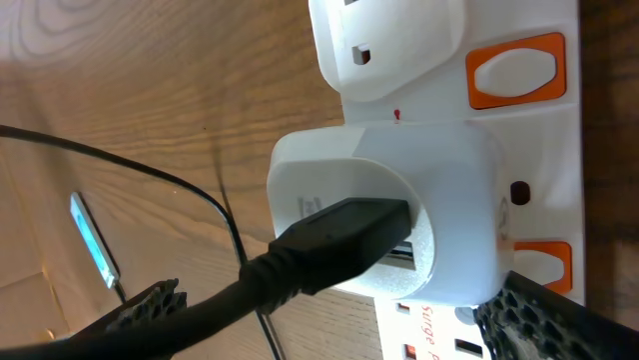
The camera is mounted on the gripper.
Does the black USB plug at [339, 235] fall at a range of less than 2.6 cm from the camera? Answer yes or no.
no
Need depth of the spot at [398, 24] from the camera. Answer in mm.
92 mm
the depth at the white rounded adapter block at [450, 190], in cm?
6.7 cm
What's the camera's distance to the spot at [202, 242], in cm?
26.7 cm
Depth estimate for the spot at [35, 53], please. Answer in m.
0.434 m
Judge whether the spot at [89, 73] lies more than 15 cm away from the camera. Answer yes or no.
yes
